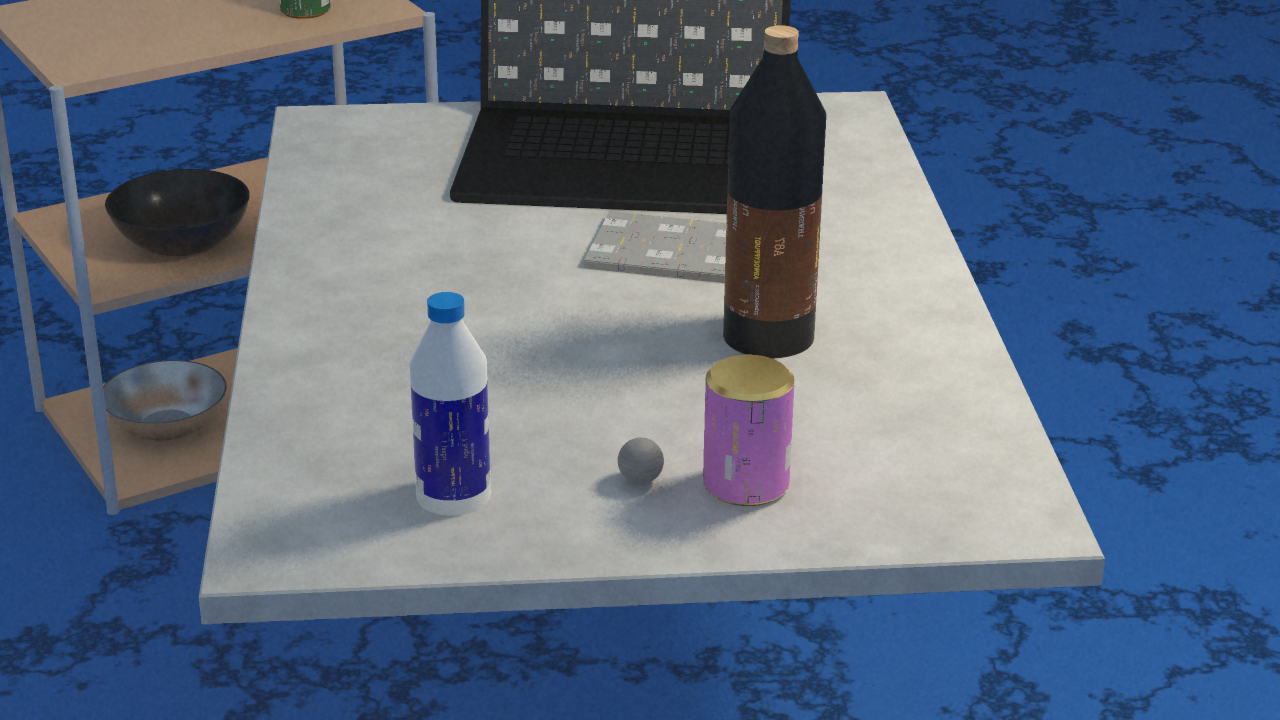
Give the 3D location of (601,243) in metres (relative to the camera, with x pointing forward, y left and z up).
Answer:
(2.240, 0.040, 0.120)

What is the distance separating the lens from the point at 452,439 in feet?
5.838

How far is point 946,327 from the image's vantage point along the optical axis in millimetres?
2108

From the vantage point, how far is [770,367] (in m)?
1.816

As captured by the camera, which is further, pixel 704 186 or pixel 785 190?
pixel 704 186

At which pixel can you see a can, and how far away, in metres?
(748, 429), 1.790 metres

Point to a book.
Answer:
(660, 247)

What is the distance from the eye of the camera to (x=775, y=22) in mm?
2485

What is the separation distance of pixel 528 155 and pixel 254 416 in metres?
0.589

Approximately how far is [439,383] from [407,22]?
1.212 metres

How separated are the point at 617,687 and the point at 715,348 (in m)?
0.700

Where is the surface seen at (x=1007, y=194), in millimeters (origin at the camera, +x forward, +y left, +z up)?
(3854, -654, 294)

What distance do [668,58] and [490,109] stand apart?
21.7cm

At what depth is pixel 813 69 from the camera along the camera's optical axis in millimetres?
4359

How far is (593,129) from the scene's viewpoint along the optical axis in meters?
2.485

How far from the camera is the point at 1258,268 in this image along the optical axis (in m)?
3.611

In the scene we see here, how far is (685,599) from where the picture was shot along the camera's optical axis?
175.7 cm

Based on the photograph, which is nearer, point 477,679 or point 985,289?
point 477,679

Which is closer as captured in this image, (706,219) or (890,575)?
(890,575)
